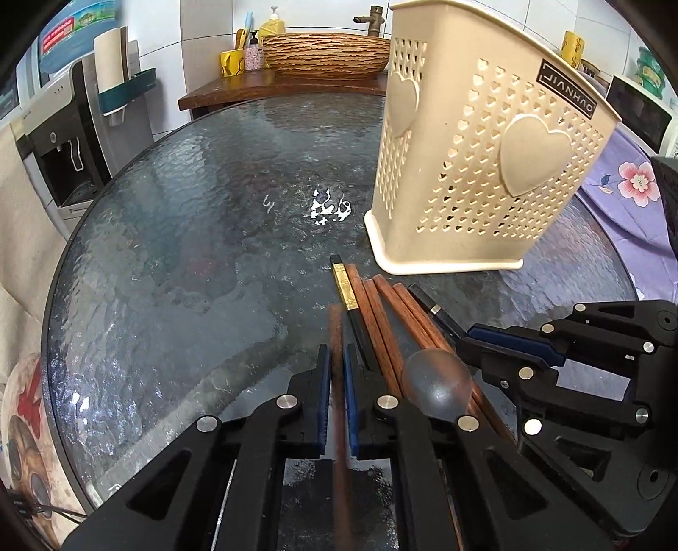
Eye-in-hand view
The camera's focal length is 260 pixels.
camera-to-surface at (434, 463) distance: 50 mm
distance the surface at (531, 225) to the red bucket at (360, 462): red bucket not found
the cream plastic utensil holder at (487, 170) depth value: 101 mm
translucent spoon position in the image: (437, 382)
